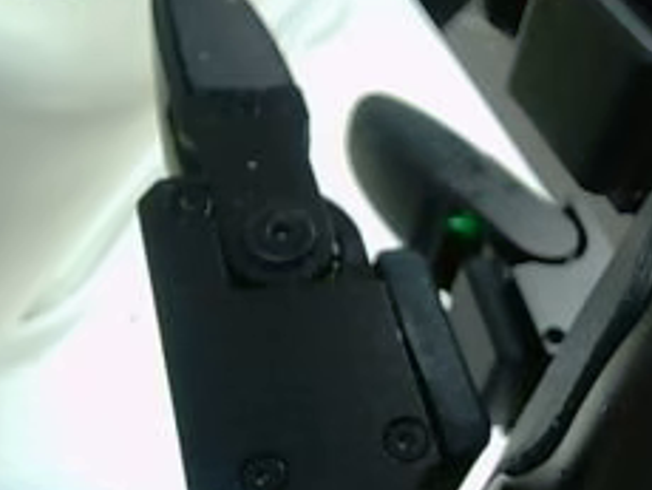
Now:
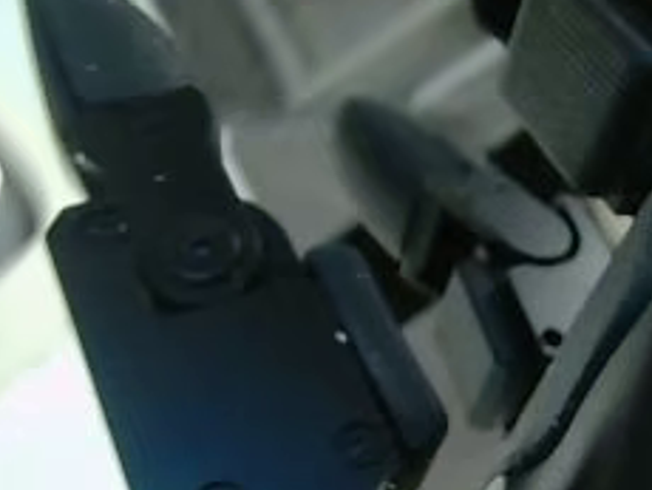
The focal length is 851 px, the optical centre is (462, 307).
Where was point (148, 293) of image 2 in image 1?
on the gripper
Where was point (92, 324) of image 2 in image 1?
on the gripper
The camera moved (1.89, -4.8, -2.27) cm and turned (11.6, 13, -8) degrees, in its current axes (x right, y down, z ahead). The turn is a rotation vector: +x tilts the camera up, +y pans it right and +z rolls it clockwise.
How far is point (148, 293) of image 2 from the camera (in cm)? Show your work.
Same point in image 1: it moves with the camera, so can't triangulate
Estimated depth ≈ 7.7 cm
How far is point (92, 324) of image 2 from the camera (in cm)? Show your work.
Same point in image 1: it moves with the camera, so can't triangulate
Estimated depth ≈ 7.6 cm
